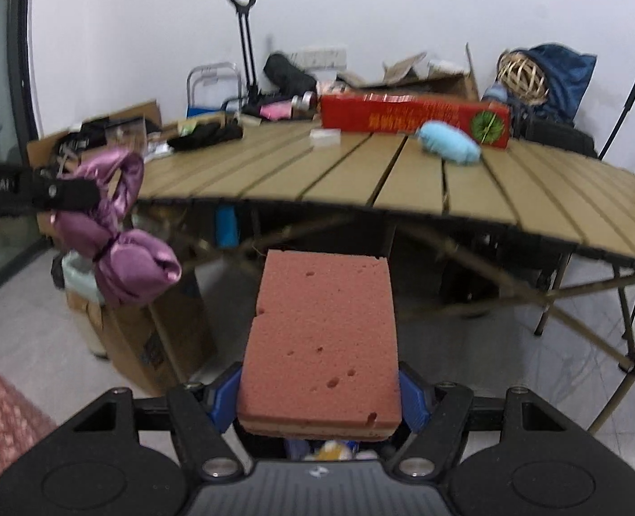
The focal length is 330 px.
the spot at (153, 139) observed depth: 90 cm.
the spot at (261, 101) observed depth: 102 cm.
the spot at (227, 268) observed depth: 117 cm.
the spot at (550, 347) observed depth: 73 cm.
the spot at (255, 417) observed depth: 11 cm.
